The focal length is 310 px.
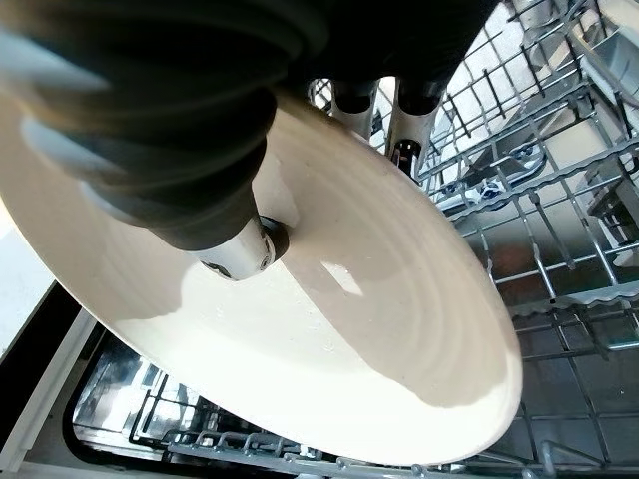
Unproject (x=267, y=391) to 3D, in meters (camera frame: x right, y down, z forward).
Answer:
(-0.025, 0.091, 0.207)

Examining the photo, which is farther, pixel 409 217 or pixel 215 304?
pixel 215 304

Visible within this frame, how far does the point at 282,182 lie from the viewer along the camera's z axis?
101 mm

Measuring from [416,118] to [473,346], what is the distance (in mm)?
78

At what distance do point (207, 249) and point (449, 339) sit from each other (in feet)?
0.273

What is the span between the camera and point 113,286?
17.9 cm

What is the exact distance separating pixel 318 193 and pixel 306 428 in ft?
0.546

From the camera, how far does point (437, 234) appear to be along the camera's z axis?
7.6 cm

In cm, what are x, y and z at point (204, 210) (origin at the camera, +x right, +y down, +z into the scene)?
(-1.9, -0.8, 6.1)

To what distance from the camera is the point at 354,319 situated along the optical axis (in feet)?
0.463

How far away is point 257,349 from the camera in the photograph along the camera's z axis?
200 mm

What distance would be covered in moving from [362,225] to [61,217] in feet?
0.472

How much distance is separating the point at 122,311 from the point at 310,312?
0.116m

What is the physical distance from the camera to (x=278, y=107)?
0.067 m

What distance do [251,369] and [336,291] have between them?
106mm

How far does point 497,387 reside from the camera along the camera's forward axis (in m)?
0.101

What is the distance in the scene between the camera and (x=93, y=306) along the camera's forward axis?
18.1cm

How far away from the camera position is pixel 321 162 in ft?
0.255

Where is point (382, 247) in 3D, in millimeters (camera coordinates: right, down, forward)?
(23, -2, 95)

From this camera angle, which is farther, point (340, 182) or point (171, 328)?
point (171, 328)

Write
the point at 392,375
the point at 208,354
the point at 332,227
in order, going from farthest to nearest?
the point at 208,354, the point at 392,375, the point at 332,227

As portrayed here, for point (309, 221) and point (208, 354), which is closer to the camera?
point (309, 221)

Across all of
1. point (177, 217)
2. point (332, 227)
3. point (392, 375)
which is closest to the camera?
point (177, 217)
